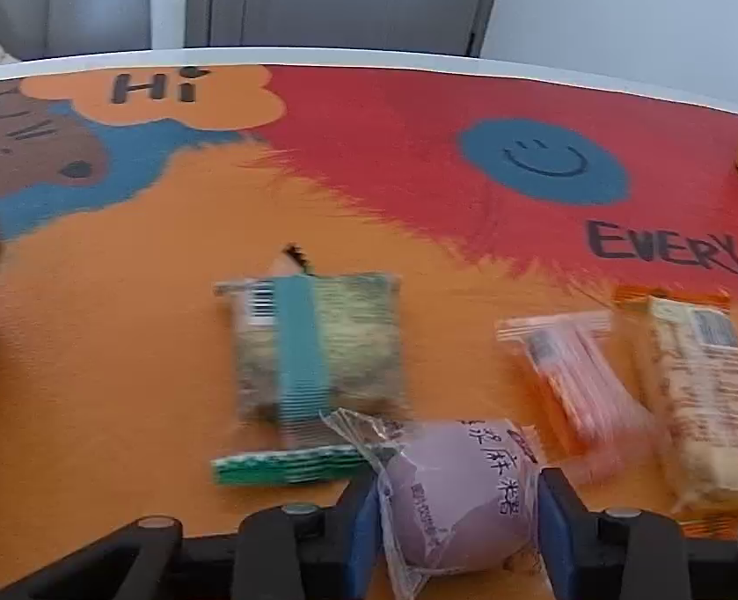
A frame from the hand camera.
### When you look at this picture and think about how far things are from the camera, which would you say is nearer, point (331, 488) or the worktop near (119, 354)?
Point (331, 488).

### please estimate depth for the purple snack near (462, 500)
Around 13.2 centimeters.

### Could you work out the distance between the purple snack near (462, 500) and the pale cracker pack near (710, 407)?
Around 9.9 centimeters.

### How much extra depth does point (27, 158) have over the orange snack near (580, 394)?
Around 9.9 centimeters.

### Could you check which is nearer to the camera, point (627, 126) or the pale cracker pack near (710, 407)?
The pale cracker pack near (710, 407).

